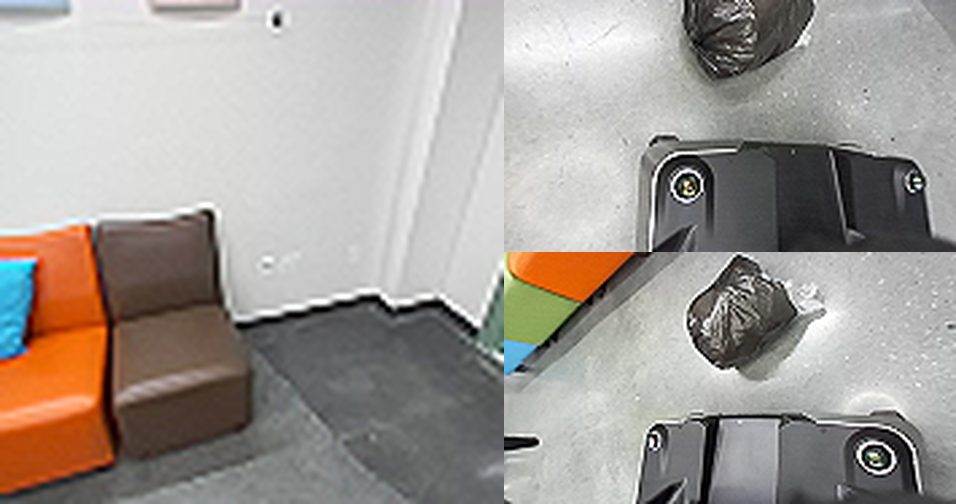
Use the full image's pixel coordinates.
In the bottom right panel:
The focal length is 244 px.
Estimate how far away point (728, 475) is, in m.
0.589
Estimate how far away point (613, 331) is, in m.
1.409
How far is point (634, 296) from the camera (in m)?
1.338
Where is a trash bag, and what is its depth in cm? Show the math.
Location: (739, 320)
Edges: (712, 288), (764, 341)
Size in the image = √((764 − 712)² + (341 − 288)²) = 74 px
Actual size ≈ 22.7 cm
Distance = focal length × actual size / size in the image = 244 × 22.7 / 74 = 74.8 cm
